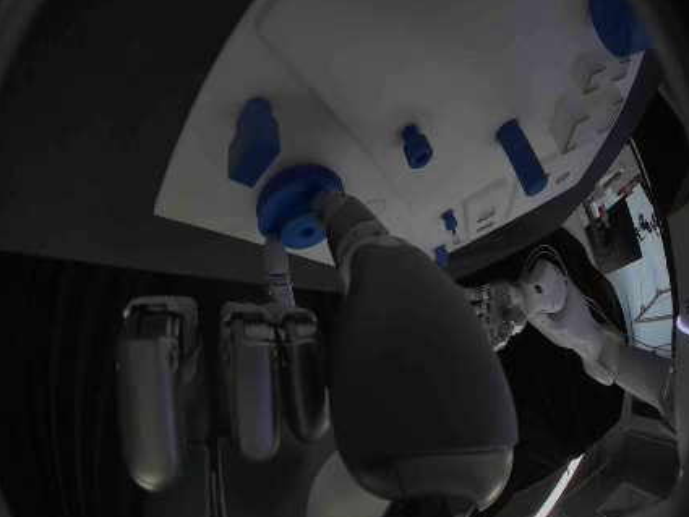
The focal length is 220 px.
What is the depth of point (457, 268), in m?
0.497
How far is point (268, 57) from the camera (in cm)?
6.5
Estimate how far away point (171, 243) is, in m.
0.150
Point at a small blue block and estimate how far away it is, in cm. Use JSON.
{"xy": [255, 140], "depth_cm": 6.9}
